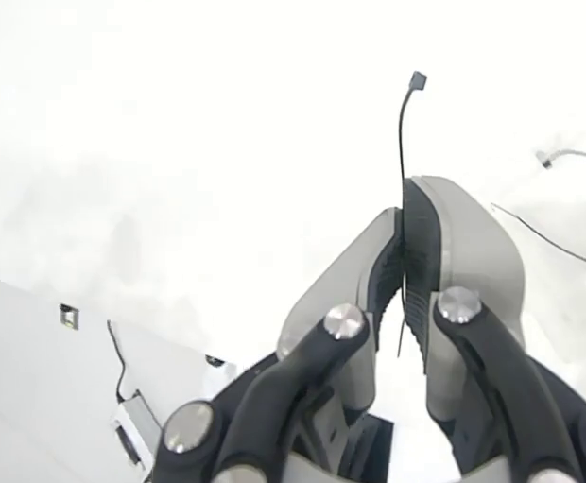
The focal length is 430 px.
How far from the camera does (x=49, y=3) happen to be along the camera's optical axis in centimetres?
52.3

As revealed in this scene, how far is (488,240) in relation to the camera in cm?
9.4

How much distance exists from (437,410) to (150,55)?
422 millimetres

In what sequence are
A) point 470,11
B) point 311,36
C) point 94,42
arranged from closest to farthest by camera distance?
point 470,11 → point 311,36 → point 94,42

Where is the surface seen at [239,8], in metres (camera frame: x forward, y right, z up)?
(0.346, -0.041, 0.190)

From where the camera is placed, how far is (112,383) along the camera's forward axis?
1830mm

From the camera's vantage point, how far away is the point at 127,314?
467 mm

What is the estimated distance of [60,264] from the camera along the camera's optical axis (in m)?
0.536

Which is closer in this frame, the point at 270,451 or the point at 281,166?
the point at 270,451

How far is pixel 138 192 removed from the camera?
0.445 metres

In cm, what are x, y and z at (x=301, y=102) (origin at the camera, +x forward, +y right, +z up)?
(31.4, 0.8, 10.4)

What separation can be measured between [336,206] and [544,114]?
0.150 m

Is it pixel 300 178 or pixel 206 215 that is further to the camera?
pixel 206 215

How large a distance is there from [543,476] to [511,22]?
24.1cm

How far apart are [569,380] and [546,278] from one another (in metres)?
0.056

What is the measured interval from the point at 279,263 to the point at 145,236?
0.163 meters

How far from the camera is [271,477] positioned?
0.217 ft

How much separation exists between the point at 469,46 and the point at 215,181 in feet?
0.764

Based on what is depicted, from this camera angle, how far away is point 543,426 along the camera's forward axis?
0.061 m

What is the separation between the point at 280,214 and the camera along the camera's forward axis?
13.18 inches

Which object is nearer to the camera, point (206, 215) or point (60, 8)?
point (206, 215)

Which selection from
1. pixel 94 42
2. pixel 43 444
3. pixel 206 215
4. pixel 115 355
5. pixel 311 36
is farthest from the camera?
pixel 43 444

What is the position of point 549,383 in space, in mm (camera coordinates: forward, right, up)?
(71, 47, -26)
